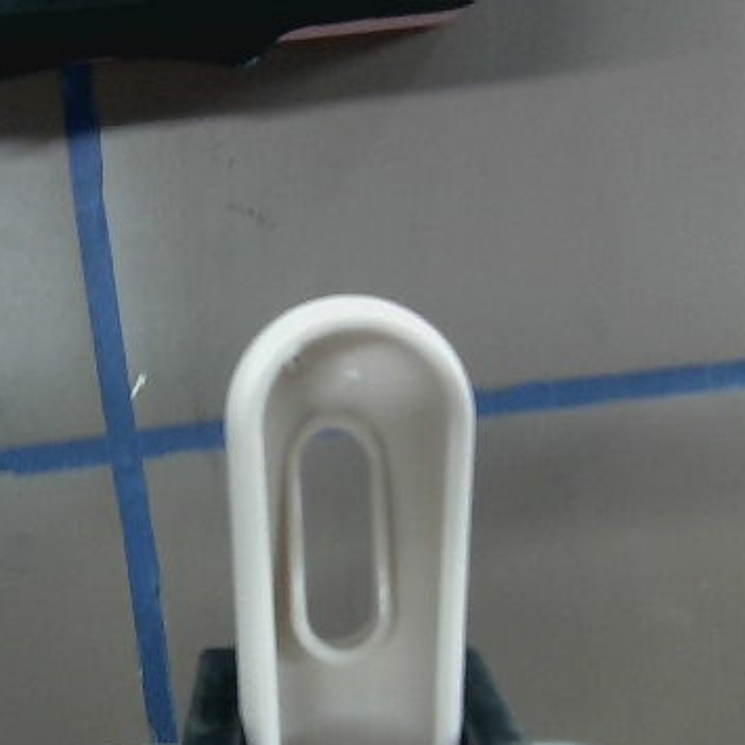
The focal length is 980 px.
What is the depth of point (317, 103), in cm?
32.1
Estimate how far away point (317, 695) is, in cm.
15.3
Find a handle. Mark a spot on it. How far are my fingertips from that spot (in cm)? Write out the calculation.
Where the fingertips would meet: at (343, 689), depth ~ 15.9 cm
Handle: at (351, 725), depth ~ 15.2 cm
Forward = object depth - fingertip depth = 15.2 - 15.9 = -0.7 cm
Right of the fingertips ~ 0.1 cm
Down from the fingertips ~ 0.4 cm
Total distance = sqrt(forward**2 + right**2 + down**2) = sqrt((-0.7)**2 + 0.1**2 + 0.4**2) = 0.8 cm
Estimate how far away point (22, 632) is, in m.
0.336
